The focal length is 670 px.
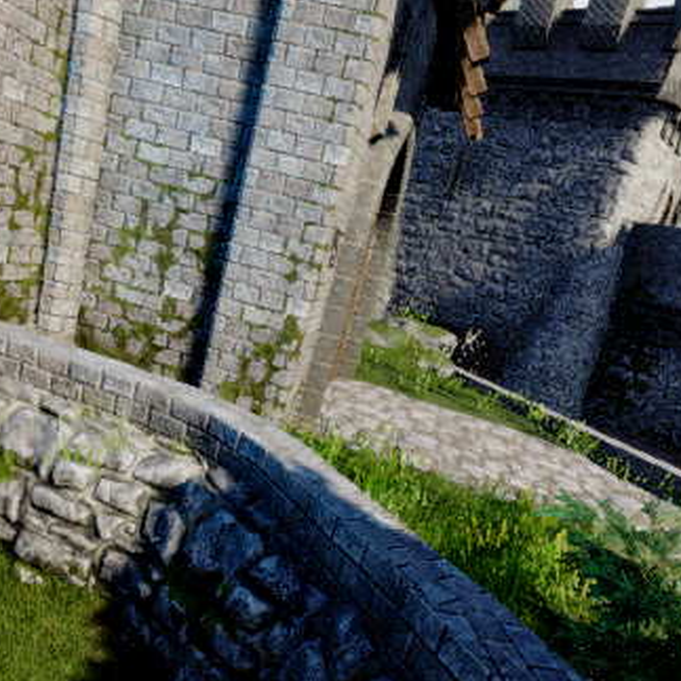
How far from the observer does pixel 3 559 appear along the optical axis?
549 cm

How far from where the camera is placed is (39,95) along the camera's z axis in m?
6.90

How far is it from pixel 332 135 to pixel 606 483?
622 centimetres

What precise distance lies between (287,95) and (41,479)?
4.31m

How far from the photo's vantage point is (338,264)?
845cm

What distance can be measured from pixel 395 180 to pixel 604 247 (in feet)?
55.2

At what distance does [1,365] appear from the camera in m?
6.24

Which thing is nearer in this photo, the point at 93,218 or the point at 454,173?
the point at 93,218

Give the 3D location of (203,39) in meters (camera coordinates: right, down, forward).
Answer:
(-1.42, -2.92, 7.30)

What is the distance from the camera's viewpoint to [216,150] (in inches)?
290

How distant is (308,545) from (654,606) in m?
2.03

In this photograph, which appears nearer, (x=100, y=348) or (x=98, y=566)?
(x=98, y=566)

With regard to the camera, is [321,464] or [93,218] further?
[93,218]

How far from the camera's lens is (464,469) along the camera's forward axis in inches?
334

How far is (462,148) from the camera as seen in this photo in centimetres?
2922

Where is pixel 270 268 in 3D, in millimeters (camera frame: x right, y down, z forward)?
(-751, -683, 7172)

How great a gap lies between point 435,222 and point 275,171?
76.5 feet

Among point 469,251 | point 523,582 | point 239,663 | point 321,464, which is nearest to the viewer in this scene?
point 239,663

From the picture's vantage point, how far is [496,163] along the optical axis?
28.4 meters

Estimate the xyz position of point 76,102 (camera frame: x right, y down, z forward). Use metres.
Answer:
(-2.74, -2.37, 7.24)

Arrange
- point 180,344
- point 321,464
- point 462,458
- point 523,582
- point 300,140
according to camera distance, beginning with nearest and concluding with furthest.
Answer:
point 321,464, point 523,582, point 300,140, point 180,344, point 462,458

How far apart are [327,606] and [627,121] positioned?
25.2 metres

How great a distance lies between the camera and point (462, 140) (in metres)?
29.4
